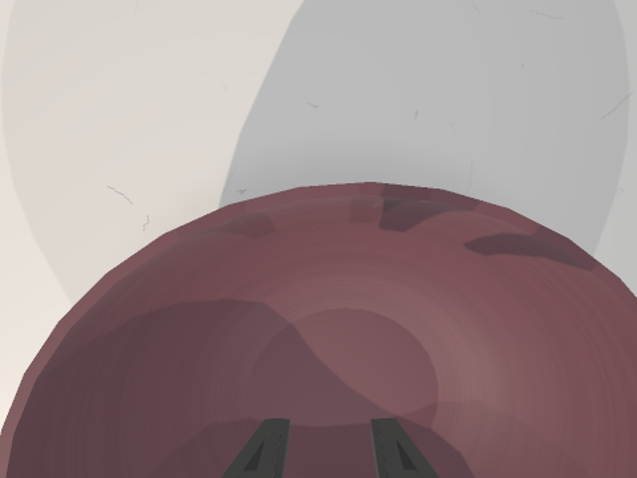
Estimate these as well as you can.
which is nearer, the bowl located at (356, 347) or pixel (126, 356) pixel (126, 356)
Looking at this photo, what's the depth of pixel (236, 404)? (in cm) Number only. 20.4
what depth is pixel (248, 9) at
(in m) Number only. 0.179
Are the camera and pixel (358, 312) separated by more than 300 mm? no
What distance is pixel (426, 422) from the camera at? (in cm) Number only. 20.8
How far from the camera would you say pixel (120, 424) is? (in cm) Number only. 17.3
